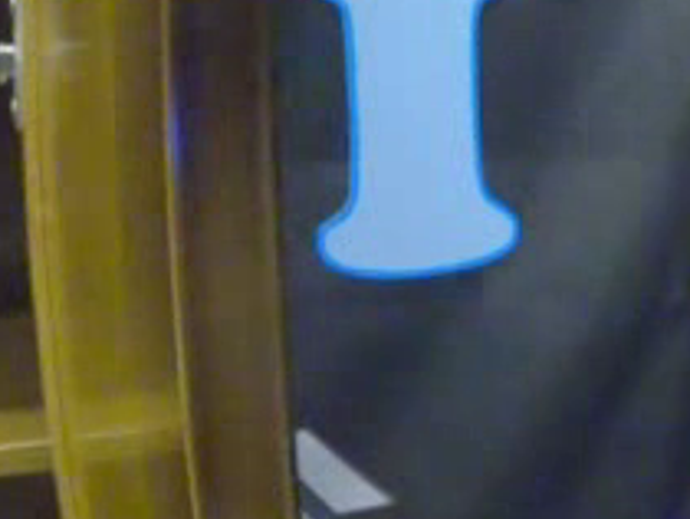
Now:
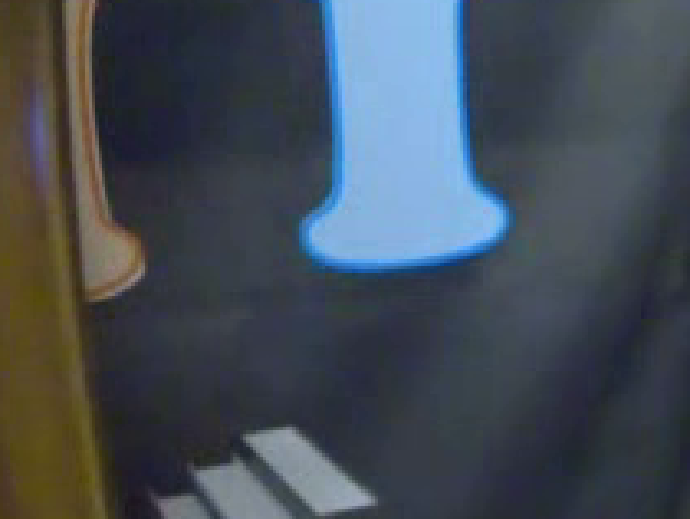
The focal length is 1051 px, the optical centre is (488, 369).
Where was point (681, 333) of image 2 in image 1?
[683, 345]
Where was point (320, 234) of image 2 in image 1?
[335, 242]
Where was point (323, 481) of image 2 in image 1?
[340, 481]
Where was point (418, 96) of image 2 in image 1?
[433, 109]
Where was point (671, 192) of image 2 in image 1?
[677, 207]
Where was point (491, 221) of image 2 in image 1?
[501, 233]
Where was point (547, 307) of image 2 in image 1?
[552, 318]
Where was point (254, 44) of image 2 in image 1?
[274, 54]
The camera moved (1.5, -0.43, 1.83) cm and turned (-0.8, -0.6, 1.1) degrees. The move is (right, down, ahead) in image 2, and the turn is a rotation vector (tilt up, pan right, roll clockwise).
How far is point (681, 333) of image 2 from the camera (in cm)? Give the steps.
Same point in image 1: (683, 345)
Lens distortion: small
Without the rotation = (683, 345) rotated by (0.8, 0.6, -1.1) degrees = (694, 326)
Parallax in x = 694 - 681 = 13 px
Pixels from centre = 694 - 488 = 206 px
Depth = (focal length · move right - pixels from centre · move ahead) / parallax = (1051 · 1.5 - 206 · 1.83) / 13 = (1576.5 - 376.98) / 13 = 1199.52 / 13 = 92.3 cm
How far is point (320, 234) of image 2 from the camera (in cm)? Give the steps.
Same point in image 1: (335, 242)
Lens distortion: too large to triangulate
Depth by eye ≈ 81.1 cm
